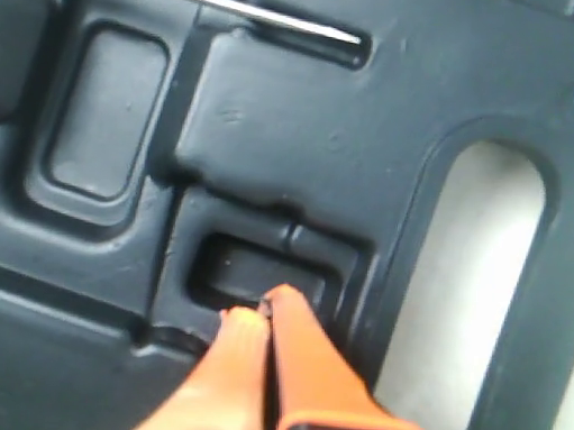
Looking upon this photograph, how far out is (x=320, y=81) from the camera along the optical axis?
0.353 feet

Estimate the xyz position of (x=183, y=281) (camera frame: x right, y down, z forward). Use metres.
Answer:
(-0.021, 0.014, 0.113)

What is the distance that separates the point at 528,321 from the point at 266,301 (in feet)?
0.17

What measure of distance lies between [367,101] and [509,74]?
2.7 centimetres

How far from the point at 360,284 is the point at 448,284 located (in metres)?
0.03

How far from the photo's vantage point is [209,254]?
4.52 inches

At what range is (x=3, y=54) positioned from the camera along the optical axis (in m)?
0.11

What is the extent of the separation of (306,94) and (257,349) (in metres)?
0.05

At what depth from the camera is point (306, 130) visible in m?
0.11

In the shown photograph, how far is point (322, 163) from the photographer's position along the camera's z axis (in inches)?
4.27

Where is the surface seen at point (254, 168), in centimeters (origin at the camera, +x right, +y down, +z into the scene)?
(-0.6, -0.9, 10.8)

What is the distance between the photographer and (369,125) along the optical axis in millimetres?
108

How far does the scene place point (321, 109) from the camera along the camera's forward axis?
10.8 cm

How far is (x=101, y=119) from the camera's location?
4.46 inches

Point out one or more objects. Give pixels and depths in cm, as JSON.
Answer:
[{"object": "thin silver metal shaft", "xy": [243, 12], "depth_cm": 10.8}, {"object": "flat black moulded-plastic tool case", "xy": [289, 111], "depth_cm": 10.8}, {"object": "pale table", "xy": [468, 280], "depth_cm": 12.6}]
